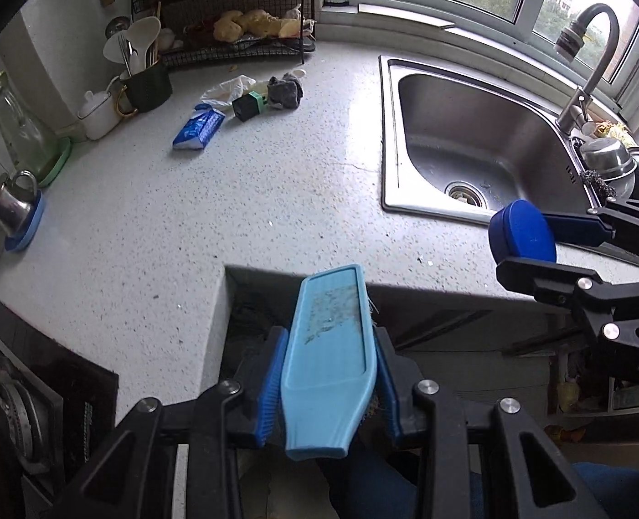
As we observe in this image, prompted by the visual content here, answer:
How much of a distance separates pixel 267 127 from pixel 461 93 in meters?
0.437

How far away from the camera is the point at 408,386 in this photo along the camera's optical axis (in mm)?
78

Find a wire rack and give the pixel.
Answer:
[236, 33]

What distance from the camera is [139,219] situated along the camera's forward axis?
0.979ft

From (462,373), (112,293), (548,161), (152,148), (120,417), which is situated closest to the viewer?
(120,417)

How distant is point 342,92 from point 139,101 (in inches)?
14.50

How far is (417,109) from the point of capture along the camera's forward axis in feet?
1.742

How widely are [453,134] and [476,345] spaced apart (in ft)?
2.888

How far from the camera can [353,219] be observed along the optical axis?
294mm

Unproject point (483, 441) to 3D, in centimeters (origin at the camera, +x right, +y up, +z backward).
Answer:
(4.8, -5.4, -5.8)

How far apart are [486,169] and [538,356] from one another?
1037 mm

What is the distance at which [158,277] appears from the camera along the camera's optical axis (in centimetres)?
26.7

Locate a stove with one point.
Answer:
(26,411)

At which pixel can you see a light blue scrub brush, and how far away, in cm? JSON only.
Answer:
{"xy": [332, 357], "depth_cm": 9.6}

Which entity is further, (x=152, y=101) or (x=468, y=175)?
(x=468, y=175)

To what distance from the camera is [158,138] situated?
0.362 metres

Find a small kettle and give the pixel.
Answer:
(8, 204)

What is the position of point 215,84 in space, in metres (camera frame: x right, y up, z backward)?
(-0.196, 0.328, -0.421)

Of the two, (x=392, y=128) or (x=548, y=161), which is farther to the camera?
(x=548, y=161)

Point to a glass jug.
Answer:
(17, 129)

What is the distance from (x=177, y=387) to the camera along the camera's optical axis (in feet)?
0.725

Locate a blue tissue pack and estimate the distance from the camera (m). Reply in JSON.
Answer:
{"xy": [199, 129], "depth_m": 0.331}

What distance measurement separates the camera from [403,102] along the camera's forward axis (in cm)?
50.4
